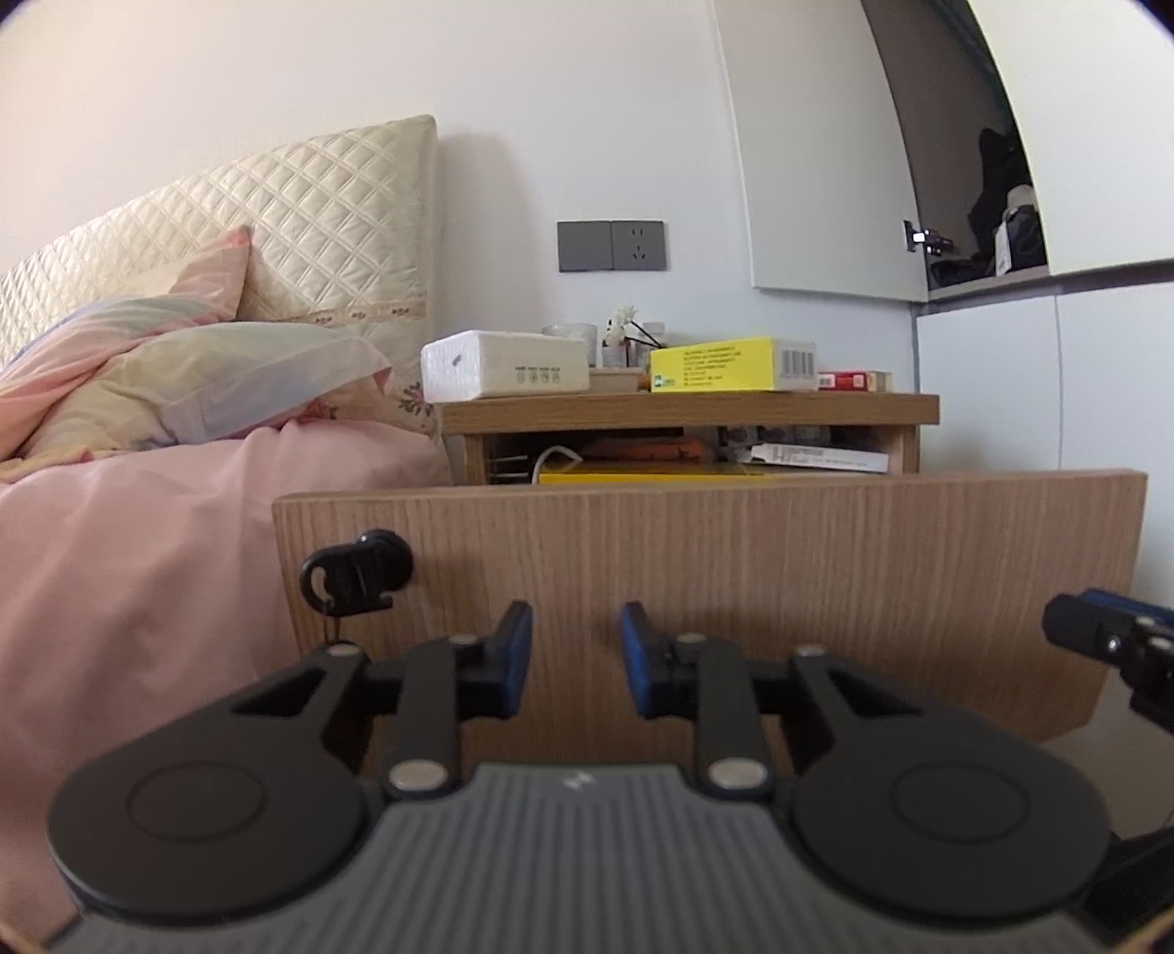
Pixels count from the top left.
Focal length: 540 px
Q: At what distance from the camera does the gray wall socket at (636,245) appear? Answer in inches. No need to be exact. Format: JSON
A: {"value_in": 32}
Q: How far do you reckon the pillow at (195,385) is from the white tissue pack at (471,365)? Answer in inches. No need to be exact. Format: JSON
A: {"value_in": 10}
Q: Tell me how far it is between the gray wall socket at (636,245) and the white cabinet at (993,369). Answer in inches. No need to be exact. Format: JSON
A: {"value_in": 24}
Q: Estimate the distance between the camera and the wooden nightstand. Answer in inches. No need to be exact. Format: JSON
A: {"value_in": 16}
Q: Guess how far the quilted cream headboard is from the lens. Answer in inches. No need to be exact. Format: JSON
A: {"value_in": 26}
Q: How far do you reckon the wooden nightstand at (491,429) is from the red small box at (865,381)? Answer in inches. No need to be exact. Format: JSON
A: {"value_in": 15}
